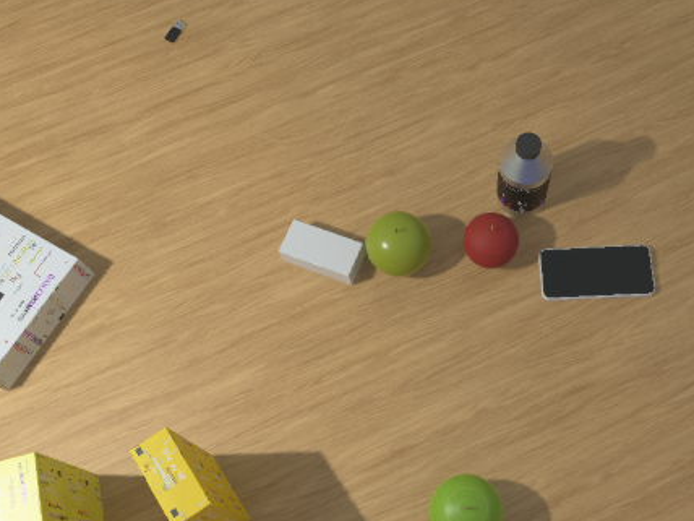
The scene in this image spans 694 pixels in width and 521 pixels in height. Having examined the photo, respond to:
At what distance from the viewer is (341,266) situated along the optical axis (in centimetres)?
109.8

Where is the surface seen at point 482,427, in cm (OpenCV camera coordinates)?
(16.2, 19.9, 103.7)

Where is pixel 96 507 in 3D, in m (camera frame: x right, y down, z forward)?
(-0.282, 0.281, 1.041)

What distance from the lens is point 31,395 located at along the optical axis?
1122mm

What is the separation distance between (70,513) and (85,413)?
6.46 inches

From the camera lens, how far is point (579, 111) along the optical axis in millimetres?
1177

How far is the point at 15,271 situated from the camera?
1.12m

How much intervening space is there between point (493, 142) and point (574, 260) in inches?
7.91

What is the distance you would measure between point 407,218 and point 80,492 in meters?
0.48

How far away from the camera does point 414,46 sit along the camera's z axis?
1244 millimetres

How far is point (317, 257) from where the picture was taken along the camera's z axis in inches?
43.58

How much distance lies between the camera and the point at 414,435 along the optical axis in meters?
1.04

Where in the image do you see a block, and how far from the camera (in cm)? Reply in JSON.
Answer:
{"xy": [323, 252], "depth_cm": 110.8}

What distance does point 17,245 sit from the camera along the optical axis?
113.8 cm
